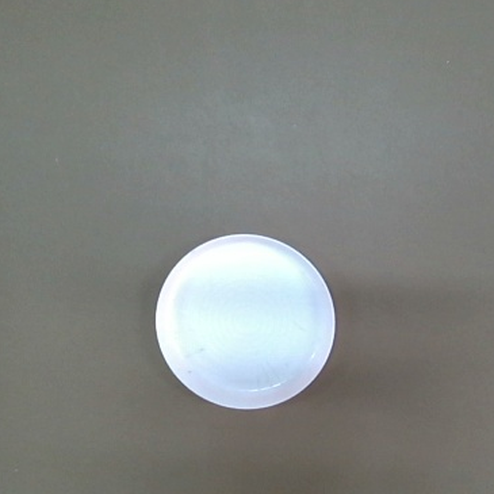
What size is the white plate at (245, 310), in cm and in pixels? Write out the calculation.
True size ~ 18.6 cm
Opposite edges: (156, 321), (334, 321)
Size in the image = 334 - 156 = 178 px
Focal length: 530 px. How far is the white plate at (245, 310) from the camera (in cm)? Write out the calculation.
Depth = focal length * true size / size in the image = 530 * 18.6 / 178 = 55.4 cm
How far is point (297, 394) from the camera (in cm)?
57.6
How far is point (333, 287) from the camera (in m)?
0.55
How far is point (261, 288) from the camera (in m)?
0.55
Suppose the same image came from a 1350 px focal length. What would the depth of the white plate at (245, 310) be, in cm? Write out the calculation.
Depth = focal length * true size / size in the image = 1350 * 18.6 / 178 = 141.1 cm
